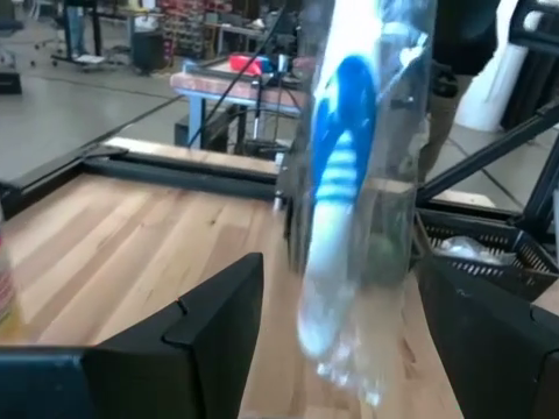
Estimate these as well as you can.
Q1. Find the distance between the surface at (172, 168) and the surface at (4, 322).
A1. Approx. 40.6 centimetres.

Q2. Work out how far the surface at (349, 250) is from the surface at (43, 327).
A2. Approx. 32.8 centimetres.

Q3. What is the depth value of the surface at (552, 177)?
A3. Approx. 53.9 centimetres.

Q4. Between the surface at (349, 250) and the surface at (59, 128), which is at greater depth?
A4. The surface at (59, 128).

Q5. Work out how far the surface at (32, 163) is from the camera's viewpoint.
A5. Approx. 251.1 centimetres.

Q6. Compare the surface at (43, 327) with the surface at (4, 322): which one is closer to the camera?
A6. The surface at (4, 322).

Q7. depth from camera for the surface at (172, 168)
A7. Approx. 64.3 centimetres.

